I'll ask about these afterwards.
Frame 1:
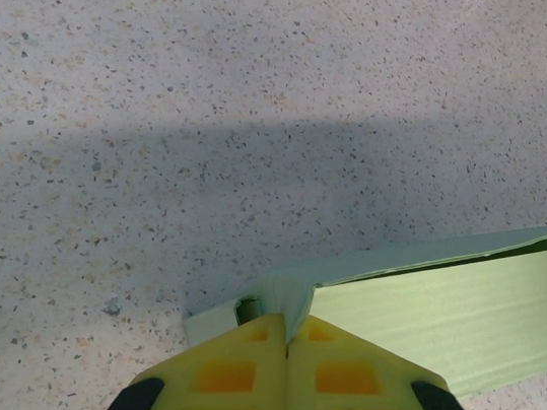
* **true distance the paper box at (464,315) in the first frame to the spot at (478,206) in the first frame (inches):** 7.0
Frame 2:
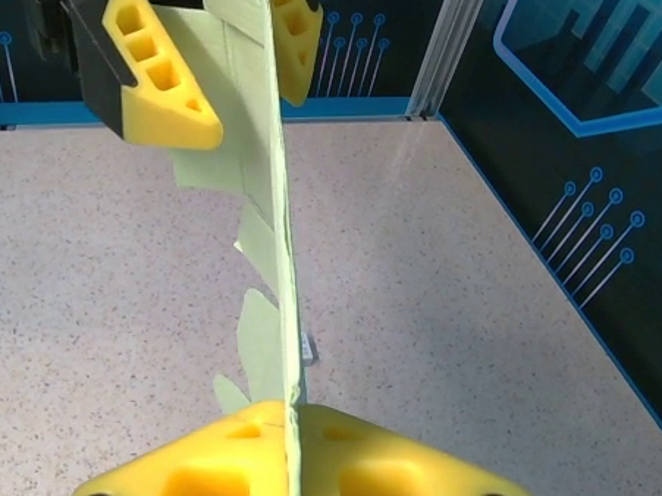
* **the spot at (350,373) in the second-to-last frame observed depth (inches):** 2.8
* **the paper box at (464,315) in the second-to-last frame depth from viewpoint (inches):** 5.2
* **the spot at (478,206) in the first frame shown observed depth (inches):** 11.1
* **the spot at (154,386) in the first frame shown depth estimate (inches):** 2.5
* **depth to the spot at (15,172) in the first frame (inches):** 7.5
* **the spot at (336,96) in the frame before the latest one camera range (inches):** 10.6
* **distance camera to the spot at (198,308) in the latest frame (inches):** 23.1
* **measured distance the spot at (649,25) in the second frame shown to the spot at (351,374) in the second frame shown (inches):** 18.7
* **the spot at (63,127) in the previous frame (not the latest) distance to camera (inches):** 8.1
